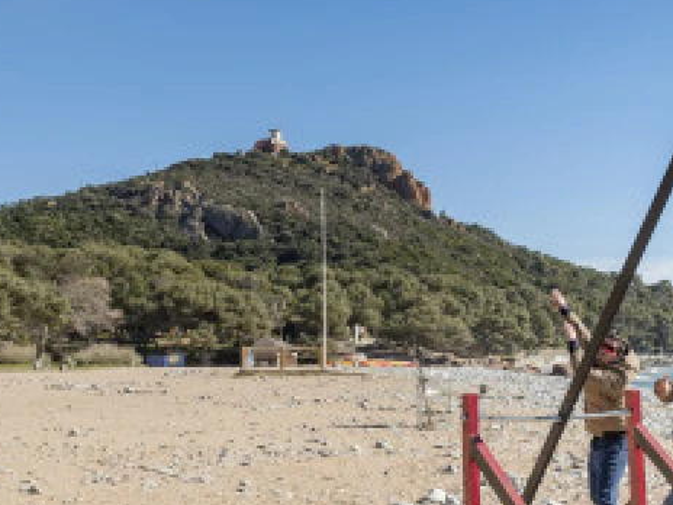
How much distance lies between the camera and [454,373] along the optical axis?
66.4 metres

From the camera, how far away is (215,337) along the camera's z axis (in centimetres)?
8156

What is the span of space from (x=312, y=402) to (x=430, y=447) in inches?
522

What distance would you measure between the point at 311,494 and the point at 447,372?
5467cm

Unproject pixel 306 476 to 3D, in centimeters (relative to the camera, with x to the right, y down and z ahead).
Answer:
(-47, 370, 1606)

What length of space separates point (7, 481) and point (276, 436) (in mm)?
7303

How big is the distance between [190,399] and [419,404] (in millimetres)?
8205

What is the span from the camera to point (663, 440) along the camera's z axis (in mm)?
23565

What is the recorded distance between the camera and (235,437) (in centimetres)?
2175

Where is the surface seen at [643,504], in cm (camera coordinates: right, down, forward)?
(210, 173, 638)

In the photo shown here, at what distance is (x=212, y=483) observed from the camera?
15470 mm

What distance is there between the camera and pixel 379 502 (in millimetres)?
13613

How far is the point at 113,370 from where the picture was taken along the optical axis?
196 ft

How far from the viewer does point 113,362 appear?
7283cm

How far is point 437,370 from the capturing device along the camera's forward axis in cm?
6936

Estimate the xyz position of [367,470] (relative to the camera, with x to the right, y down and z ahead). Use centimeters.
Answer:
(54, 375, 1657)

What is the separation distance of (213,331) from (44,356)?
13.0 m
